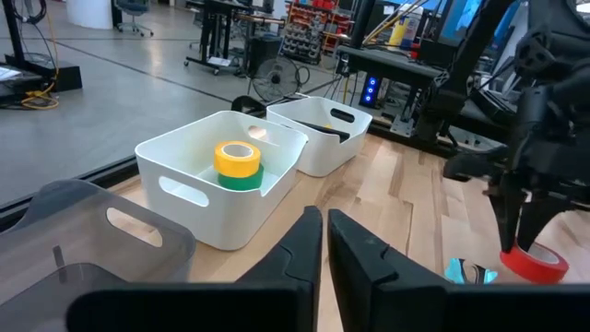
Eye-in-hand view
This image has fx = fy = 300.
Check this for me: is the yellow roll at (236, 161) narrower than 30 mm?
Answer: nope
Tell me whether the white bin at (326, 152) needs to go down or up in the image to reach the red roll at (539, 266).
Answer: down
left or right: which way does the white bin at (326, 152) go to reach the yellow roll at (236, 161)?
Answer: left
